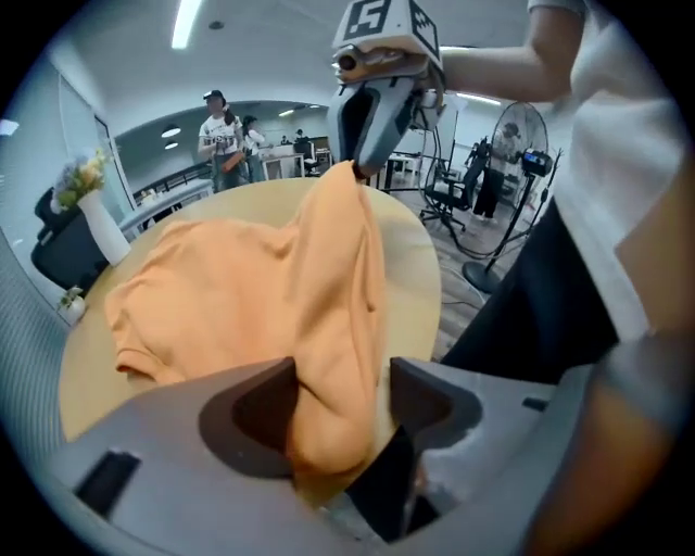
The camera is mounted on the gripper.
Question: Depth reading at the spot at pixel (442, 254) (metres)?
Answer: About 1.473 m.

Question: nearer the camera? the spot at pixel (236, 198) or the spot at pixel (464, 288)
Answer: The spot at pixel (236, 198).

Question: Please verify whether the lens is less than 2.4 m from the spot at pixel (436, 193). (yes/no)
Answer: Yes.

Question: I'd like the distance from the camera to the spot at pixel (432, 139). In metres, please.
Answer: About 1.455 m.

